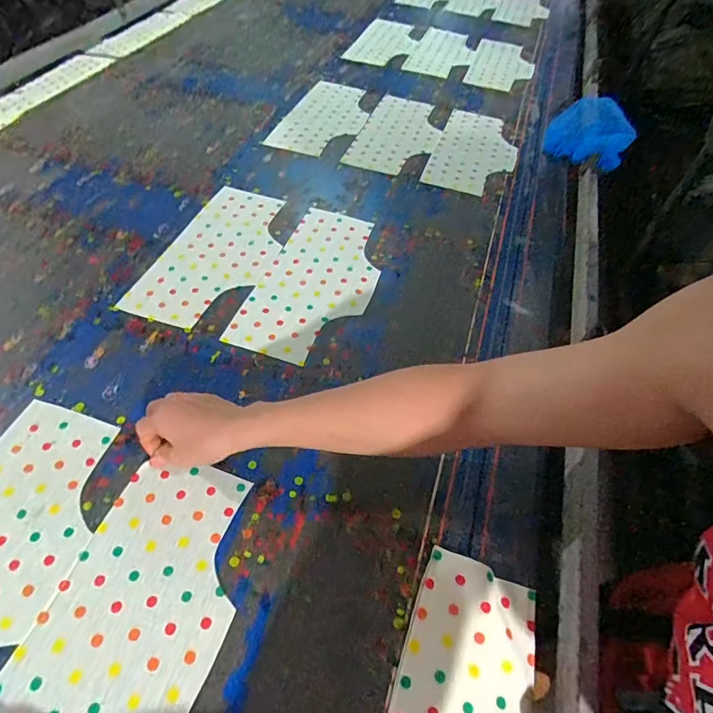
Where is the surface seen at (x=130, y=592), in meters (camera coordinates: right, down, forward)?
(-0.215, 0.225, 0.438)

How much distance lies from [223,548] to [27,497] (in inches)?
8.63

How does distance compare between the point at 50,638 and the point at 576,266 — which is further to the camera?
the point at 576,266

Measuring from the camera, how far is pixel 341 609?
441 millimetres

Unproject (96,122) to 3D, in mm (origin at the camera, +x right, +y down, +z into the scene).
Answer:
(-530, -477, 935)

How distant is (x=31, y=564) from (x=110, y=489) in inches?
3.62

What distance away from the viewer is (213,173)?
2.778ft

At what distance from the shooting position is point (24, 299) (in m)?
0.67

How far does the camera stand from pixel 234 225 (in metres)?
0.77

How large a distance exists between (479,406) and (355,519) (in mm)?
197

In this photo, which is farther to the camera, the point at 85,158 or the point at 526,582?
the point at 85,158

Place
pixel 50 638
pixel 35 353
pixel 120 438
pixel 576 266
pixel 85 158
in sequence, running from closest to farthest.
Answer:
pixel 50 638
pixel 120 438
pixel 35 353
pixel 576 266
pixel 85 158

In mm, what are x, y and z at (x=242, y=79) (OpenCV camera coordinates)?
(-275, -666, 1103)

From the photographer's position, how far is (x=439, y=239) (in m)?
0.79

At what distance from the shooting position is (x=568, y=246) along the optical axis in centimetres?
80.7

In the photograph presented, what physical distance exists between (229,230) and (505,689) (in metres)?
0.71

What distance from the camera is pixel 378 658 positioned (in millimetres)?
418

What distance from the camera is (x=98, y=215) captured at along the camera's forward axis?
774mm

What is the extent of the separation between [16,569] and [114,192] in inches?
24.48

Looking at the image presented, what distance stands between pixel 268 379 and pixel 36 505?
27.9 centimetres

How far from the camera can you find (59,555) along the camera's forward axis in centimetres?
45.3

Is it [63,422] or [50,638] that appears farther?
[63,422]

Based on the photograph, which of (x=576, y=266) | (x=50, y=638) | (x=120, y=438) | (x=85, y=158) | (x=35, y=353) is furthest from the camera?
(x=85, y=158)
